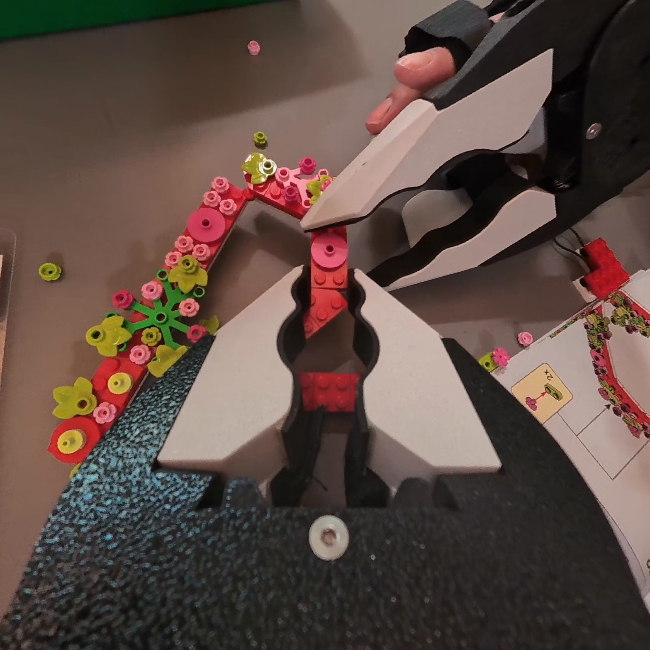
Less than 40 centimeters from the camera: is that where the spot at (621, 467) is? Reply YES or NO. YES
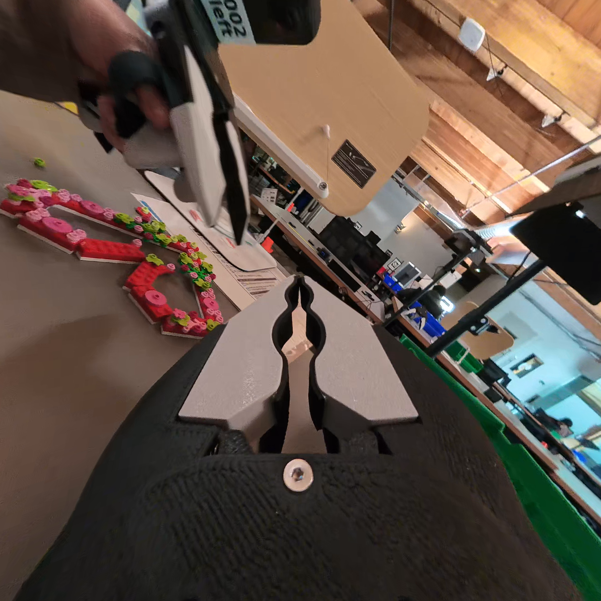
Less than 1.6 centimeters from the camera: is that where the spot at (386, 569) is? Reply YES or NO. NO
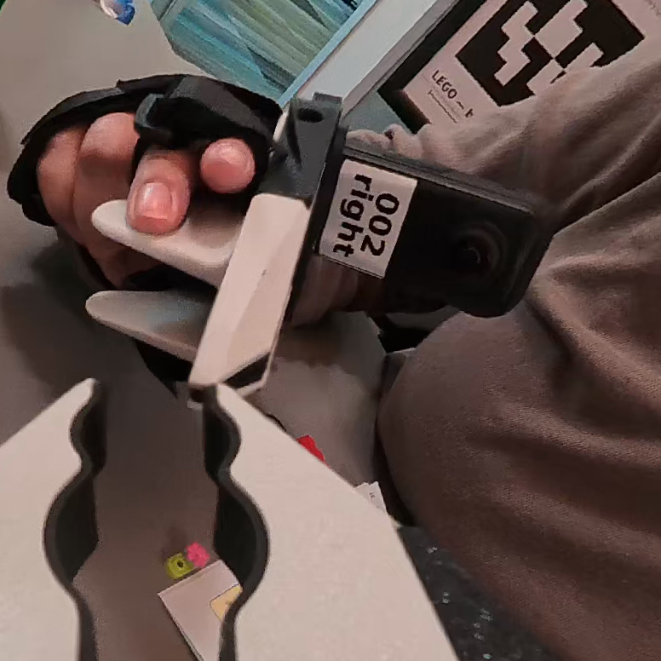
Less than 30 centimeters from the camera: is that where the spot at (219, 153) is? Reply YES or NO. YES
